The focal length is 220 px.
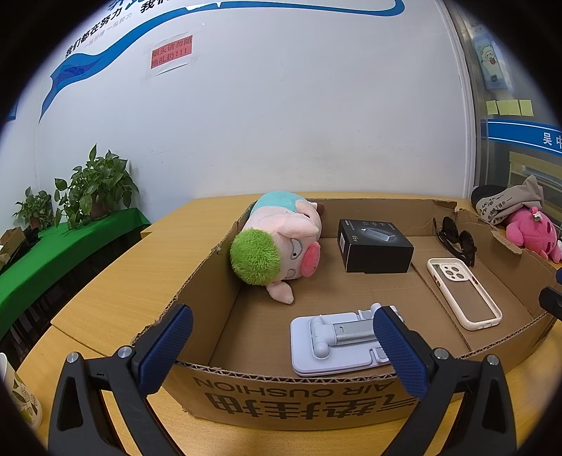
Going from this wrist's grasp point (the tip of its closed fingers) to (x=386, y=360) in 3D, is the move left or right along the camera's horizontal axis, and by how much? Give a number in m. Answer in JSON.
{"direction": "right", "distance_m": 0.089}

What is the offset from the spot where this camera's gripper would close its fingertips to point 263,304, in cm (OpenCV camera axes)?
(-2.2, 4.0, 11.9)

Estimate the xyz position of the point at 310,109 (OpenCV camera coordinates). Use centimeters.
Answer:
(11.0, -51.4, 71.9)

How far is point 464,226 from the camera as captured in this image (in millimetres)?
325

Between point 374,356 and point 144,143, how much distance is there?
44.41 inches

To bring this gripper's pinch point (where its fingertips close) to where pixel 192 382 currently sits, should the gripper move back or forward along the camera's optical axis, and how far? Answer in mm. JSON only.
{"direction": "back", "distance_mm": 36}

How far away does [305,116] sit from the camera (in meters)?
0.73

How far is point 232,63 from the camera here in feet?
2.11

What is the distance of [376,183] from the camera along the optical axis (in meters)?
0.82

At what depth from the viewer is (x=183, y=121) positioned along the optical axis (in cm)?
75.5

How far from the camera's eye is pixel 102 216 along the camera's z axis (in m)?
0.76

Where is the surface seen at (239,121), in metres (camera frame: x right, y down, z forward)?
(-0.169, -0.482, 0.753)

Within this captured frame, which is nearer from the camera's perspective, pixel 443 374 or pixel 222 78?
pixel 443 374

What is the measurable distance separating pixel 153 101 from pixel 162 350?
43.03 inches

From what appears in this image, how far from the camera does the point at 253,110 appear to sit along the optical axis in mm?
732

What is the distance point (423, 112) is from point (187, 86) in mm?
1025

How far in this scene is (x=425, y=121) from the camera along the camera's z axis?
0.67 metres

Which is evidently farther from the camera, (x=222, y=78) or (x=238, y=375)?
(x=222, y=78)

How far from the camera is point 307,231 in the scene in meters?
0.23

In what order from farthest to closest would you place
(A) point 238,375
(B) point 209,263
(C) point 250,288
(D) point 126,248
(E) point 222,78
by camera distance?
(D) point 126,248
(E) point 222,78
(C) point 250,288
(B) point 209,263
(A) point 238,375

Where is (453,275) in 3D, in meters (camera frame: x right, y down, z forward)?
(0.267, 0.052, 0.254)

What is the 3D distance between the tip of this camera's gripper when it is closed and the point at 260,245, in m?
0.10

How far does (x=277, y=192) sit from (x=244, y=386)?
0.939ft

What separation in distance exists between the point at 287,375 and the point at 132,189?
107.5 centimetres

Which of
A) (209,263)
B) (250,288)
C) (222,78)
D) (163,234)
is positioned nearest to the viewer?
(209,263)

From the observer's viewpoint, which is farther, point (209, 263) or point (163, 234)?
point (163, 234)

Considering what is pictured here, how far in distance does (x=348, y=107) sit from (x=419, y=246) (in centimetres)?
63.9
